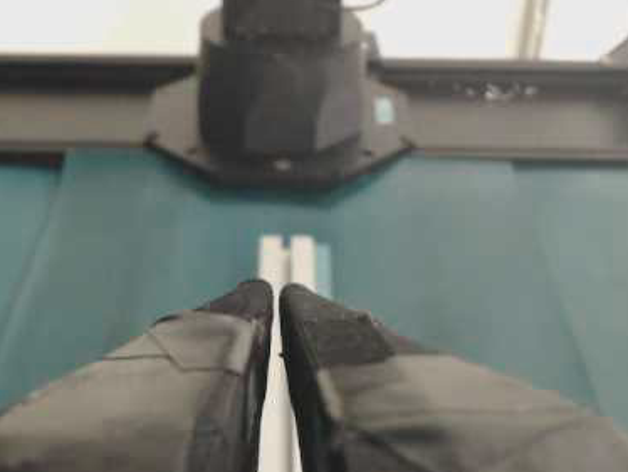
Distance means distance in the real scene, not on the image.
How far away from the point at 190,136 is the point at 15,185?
13.4 centimetres

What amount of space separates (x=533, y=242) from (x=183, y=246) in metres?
0.231

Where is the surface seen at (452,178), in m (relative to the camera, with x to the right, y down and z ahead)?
(0.101, -0.042, 0.784)

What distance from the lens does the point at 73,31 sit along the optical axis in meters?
1.386

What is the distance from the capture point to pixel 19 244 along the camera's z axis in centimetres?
71.3

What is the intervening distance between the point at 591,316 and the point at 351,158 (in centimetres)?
21.1

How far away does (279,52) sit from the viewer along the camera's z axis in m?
0.720

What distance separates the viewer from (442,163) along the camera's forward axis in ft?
2.647

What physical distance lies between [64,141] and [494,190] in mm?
327

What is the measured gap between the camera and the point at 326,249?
688mm

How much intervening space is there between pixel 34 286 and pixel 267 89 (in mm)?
209

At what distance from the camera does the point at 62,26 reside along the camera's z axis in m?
1.383

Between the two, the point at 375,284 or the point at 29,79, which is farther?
the point at 29,79

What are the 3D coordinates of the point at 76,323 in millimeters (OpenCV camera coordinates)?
(-137, 50, 614)

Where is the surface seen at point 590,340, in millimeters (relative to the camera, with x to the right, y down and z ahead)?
(165, 62, 640)

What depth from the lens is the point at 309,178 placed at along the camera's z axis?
2.451 ft

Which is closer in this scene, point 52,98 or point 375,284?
point 375,284

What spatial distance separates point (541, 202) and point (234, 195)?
228 millimetres

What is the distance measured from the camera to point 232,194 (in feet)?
2.476

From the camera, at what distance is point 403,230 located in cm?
71.5
